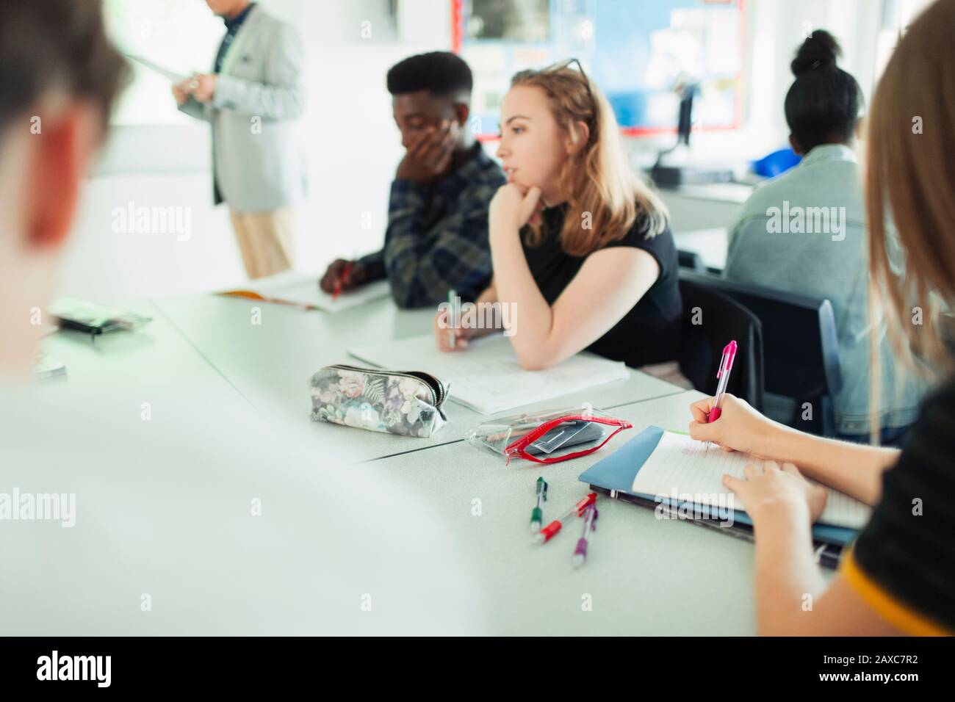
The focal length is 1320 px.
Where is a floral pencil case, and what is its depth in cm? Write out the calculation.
Position in the image: (379, 399)
Opposite edges: (311, 391), (440, 407)
Apparent size = sqrt((440 - 311)^2 + (407 - 391)^2) = 130 px
Physical size: about 17.8 cm
Depth = focal length * physical size / apparent size = 1320 * 17.8 / 130 = 180.7 cm
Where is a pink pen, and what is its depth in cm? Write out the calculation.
Position in the image: (722, 382)
Opposite edges: (706, 449), (732, 341)
Apparent size = sqrt((732 - 706)^2 + (449 - 341)^2) = 111 px
Physical size: about 14.2 cm
Depth = focal length * physical size / apparent size = 1320 * 14.2 / 111 = 168.9 cm
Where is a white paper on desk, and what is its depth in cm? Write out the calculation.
Position in the image: (492, 371)
Opposite edges: (349, 352), (626, 378)
Apparent size = sqrt((626 - 349)^2 + (378 - 352)^2) = 278 px
Physical size: about 44.0 cm
Depth = focal length * physical size / apparent size = 1320 * 44.0 / 278 = 208.9 cm
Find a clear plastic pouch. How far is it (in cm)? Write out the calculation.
Position in the image: (547, 435)
Opposite edges: (469, 440), (631, 427)
Apparent size = sqrt((631 - 469)^2 + (440 - 427)^2) = 163 px
Physical size: about 21.6 cm
Depth = focal length * physical size / apparent size = 1320 * 21.6 / 163 = 174.9 cm
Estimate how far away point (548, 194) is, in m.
2.35
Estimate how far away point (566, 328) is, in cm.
210.4
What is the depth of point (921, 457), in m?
1.14
